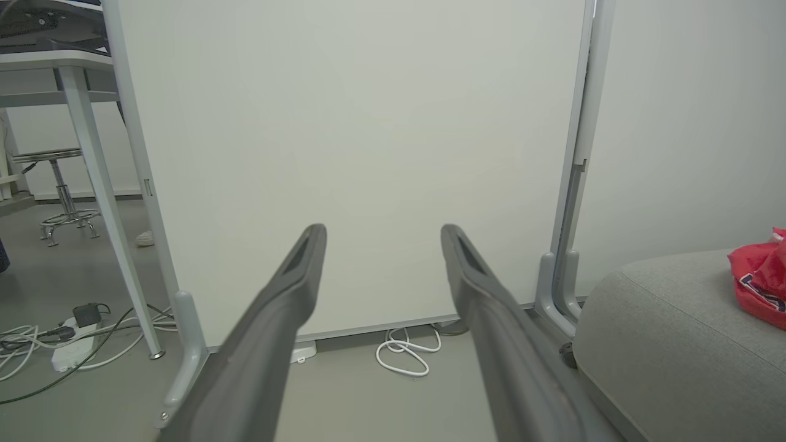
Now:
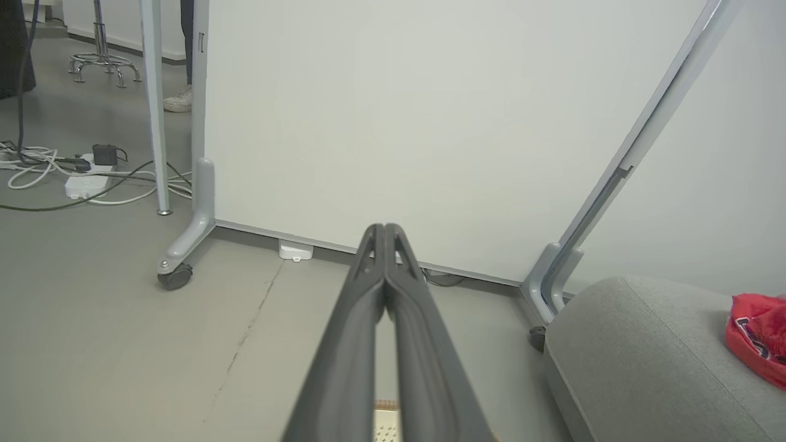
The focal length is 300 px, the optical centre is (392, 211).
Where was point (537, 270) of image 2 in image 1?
[542, 285]
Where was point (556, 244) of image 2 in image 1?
[549, 254]
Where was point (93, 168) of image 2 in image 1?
[77, 332]
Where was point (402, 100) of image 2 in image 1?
[350, 175]
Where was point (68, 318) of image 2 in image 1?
out of view
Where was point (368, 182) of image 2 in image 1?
[345, 260]
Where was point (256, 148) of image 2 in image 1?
[227, 265]
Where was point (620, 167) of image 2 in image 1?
[575, 163]
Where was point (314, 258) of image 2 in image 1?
[319, 352]
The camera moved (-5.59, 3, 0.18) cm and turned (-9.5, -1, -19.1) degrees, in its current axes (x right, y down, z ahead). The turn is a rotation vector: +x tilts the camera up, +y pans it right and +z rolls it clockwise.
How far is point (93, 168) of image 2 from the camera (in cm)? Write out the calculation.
Match in image 1: (77, 332)
Lens distortion: too large to triangulate
Depth by eye ≈ 91.9 cm
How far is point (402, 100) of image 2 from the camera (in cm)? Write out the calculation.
Match in image 1: (350, 175)
Lens distortion: small
Corrected for the turn = (350, 175) rotated by (9.5, 1, 19.1) degrees = (377, 113)
Disparity in x = 377 - 402 = -25 px
Pixels from centre = 377 - 392 = -15 px
Depth = (focal length × move right - pixels from centre × move ahead) / disparity = (300 × (-5.59) - (-15) × 0.18) / (-25) = (-1677 - (-2.7)) / (-25) = -1674.3 / (-25) = 67.0 cm
